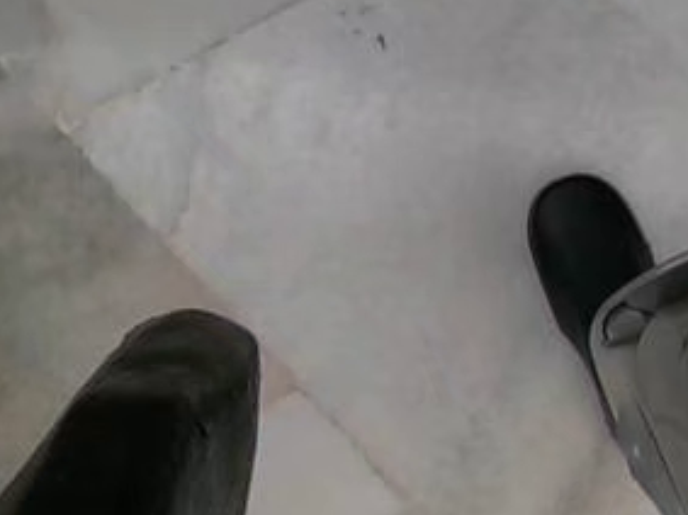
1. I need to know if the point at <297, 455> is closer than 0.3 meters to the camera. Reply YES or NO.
NO.
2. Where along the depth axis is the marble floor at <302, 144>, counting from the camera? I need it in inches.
About 25.5 inches.
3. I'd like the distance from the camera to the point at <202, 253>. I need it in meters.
About 0.663 meters.
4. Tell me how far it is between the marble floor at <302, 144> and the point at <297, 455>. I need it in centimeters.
About 20.6 centimeters.
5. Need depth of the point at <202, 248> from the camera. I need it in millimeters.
About 662 millimeters.
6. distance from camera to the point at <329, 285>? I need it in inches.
About 25.7 inches.
